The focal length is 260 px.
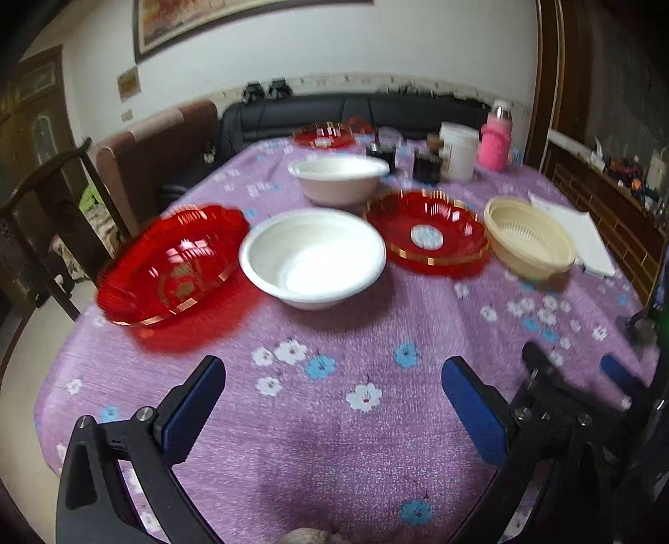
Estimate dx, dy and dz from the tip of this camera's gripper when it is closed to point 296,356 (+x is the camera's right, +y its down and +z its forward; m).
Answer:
(-0.031, 0.028, 0.077)

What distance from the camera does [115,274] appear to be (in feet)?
0.786

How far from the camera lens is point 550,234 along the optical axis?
269 millimetres

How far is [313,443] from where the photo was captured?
15.4cm

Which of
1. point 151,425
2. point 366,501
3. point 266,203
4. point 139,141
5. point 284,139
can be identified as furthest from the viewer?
point 139,141

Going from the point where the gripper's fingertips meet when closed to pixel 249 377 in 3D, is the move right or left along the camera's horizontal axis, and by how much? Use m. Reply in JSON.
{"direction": "left", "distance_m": 0.069}

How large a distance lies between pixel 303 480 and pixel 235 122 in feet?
5.711

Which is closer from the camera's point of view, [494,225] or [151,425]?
[151,425]

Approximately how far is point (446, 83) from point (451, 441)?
72.98 inches

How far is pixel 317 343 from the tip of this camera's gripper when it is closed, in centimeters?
8.9

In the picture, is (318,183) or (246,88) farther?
(246,88)

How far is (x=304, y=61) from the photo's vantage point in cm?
120.1

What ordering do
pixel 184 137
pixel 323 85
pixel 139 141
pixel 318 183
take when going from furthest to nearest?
pixel 323 85 → pixel 184 137 → pixel 139 141 → pixel 318 183

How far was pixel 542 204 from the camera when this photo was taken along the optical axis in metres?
0.383

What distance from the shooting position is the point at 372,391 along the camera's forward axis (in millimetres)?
183

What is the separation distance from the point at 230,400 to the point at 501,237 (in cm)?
31.3

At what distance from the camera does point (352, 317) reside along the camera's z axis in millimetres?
235

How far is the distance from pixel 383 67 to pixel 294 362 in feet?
5.782

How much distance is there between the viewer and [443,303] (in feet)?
0.789

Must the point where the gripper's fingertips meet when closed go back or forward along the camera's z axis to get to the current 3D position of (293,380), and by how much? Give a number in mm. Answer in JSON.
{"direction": "forward", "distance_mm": 61}

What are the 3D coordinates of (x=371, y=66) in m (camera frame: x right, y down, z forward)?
(0.235, -1.365, 1.190)

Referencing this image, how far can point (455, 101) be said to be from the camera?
1149mm

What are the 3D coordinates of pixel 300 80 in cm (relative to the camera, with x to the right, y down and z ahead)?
(-22.3, -132.5, 130.0)

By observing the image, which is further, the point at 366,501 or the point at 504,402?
the point at 366,501

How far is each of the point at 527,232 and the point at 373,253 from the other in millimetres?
266

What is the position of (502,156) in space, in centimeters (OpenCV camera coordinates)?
(41.1, -30.7, 47.3)

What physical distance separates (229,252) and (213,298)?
60 millimetres
